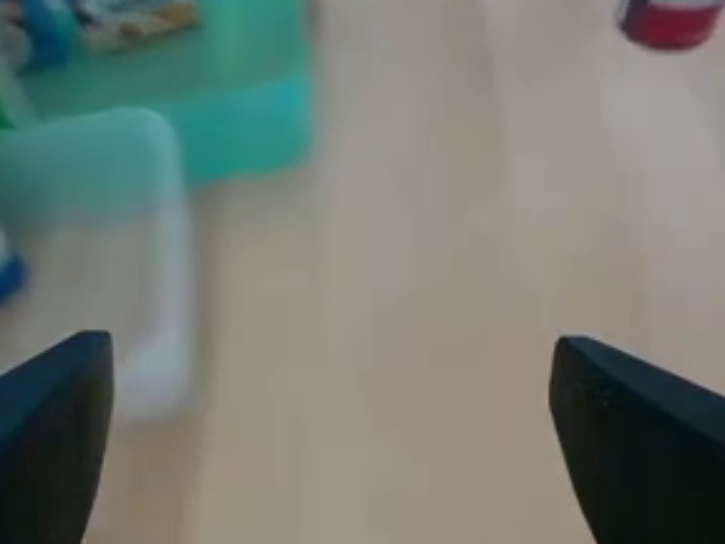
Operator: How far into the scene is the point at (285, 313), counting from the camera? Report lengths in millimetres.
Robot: 371 millimetres
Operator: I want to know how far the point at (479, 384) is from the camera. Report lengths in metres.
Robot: 0.346 metres
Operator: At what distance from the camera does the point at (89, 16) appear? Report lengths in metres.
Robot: 0.444 metres
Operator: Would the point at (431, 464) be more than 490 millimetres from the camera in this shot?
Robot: nope
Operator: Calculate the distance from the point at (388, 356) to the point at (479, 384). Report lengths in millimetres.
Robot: 39 millimetres
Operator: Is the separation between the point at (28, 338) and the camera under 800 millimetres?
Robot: yep
